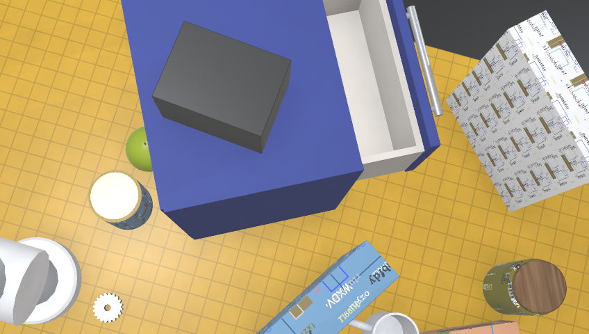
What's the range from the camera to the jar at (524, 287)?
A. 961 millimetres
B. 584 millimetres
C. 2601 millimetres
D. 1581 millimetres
A. 961 millimetres
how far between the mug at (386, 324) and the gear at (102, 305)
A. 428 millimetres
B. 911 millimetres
A. 428 millimetres
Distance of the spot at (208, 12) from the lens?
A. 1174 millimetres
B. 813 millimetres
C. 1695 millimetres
B. 813 millimetres
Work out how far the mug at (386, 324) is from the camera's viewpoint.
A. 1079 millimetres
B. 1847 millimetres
A. 1079 millimetres
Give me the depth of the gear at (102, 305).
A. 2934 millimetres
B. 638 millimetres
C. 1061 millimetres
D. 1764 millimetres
C. 1061 millimetres
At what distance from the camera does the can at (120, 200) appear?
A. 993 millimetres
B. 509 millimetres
A. 993 millimetres
